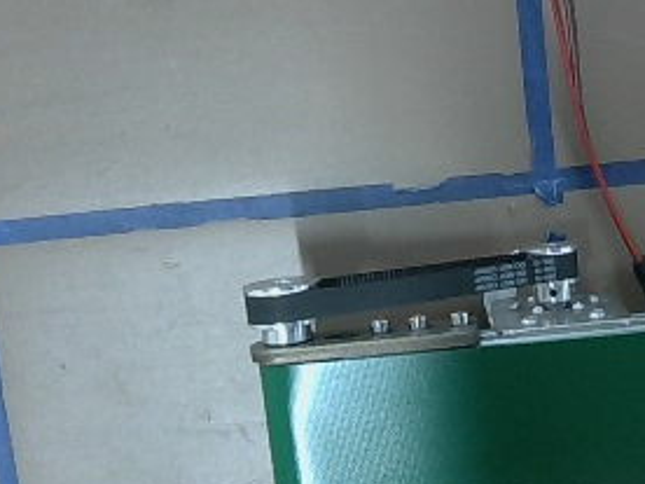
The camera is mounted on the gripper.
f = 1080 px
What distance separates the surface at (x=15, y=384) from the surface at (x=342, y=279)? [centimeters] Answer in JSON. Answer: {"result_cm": 16.2}
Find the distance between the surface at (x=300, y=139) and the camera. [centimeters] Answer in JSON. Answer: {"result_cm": 44.6}
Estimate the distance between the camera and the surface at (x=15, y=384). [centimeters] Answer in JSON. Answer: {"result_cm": 47.2}
